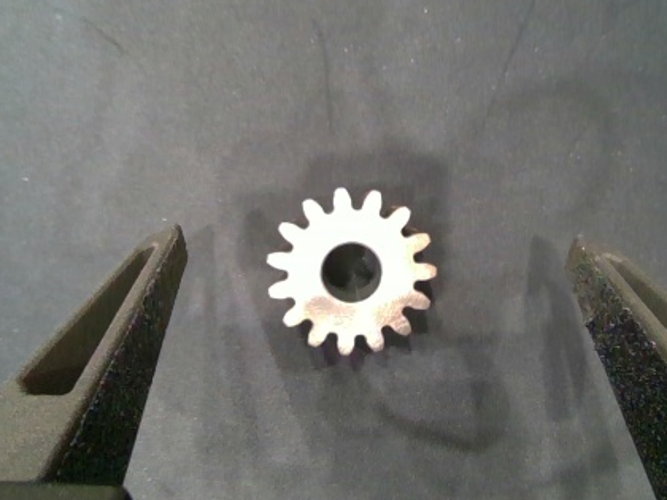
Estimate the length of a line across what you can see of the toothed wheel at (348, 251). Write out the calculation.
Real size ≈ 4.0 cm
Opposite edges: (340, 189), (360, 335)
Apparent size = √((360 - 340)² + (335 - 189)²) = 147 px
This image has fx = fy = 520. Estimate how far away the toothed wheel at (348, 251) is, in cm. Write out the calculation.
Depth = focal length × real size / apparent size = 520 × 4.0 / 147 = 14.1 cm
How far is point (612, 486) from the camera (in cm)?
16.6
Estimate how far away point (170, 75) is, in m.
0.150
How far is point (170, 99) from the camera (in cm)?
15.1
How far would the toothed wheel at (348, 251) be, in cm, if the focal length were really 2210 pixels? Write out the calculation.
Depth = focal length × real size / apparent size = 2210 × 4.0 / 147 = 60.1 cm
